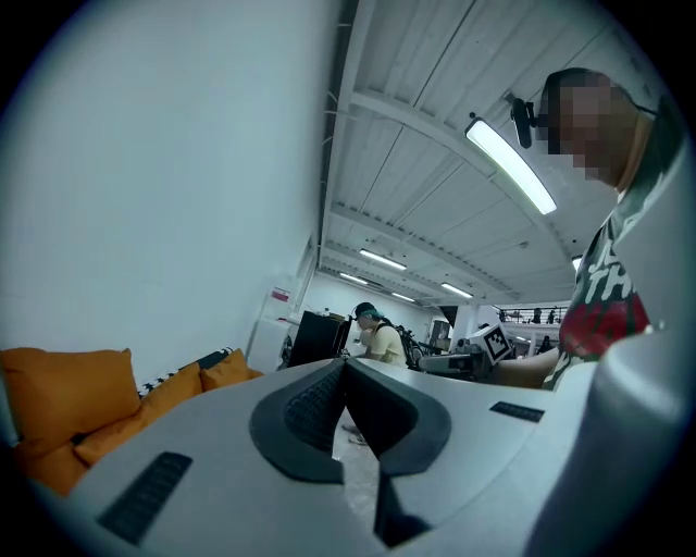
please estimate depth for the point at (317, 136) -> Roughly 1230 millimeters
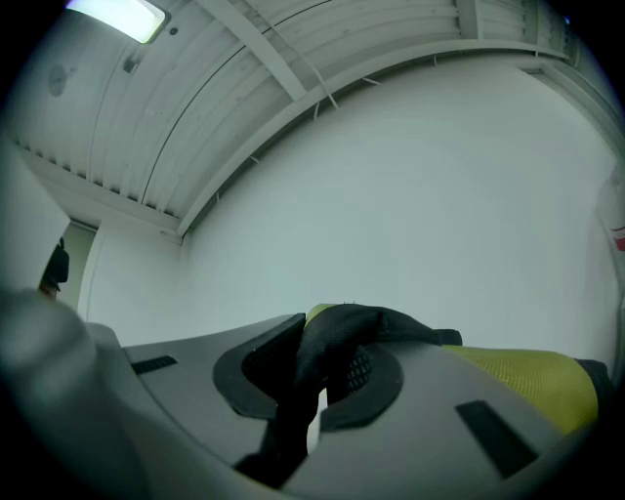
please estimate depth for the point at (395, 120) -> Roughly 552 millimeters
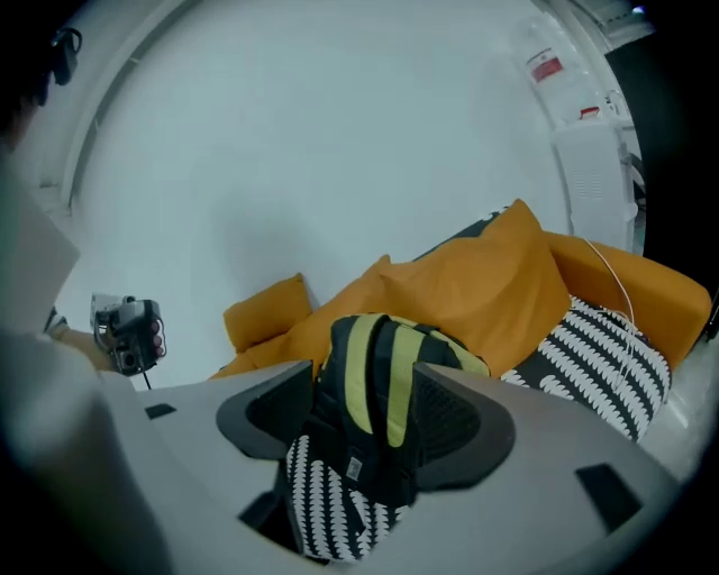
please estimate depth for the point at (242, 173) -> Roughly 417 millimeters
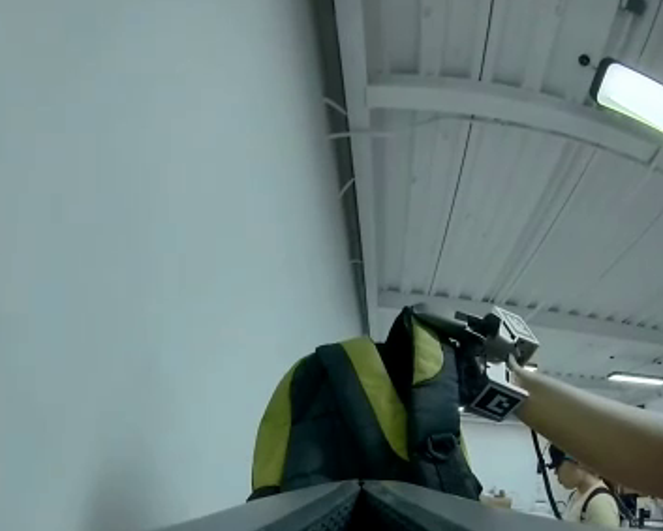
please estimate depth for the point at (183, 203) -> Roughly 510 millimeters
